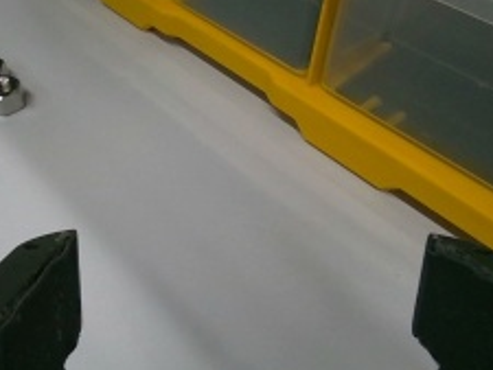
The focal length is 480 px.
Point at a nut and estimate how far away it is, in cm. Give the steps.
Location: (3, 95)
Edges: (2, 77), (2, 114)
Apparent size = 114 - 77 = 37 px
True size ≈ 2.1 cm
Distance = focal length · true size / apparent size = 480 · 2.1 / 37 = 27.2 cm
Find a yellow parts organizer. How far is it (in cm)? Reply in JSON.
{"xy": [463, 75], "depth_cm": 18.8}
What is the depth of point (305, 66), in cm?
24.2
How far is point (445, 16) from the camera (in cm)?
17.9
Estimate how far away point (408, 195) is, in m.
0.229
